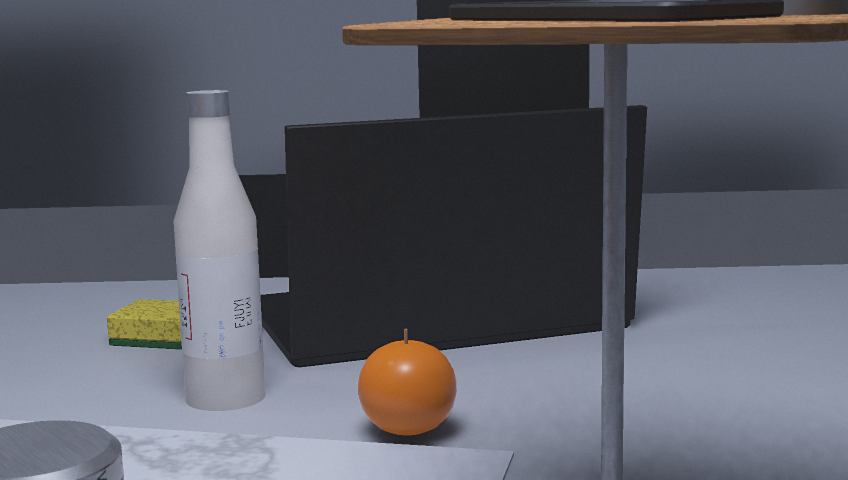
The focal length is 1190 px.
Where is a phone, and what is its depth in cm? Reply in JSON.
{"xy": [617, 10], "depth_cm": 50.3}
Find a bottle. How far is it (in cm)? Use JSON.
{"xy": [217, 268], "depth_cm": 85.6}
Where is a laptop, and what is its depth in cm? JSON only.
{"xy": [448, 231], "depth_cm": 98.2}
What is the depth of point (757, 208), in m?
4.90
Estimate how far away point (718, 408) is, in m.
0.86
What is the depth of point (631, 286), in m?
1.05
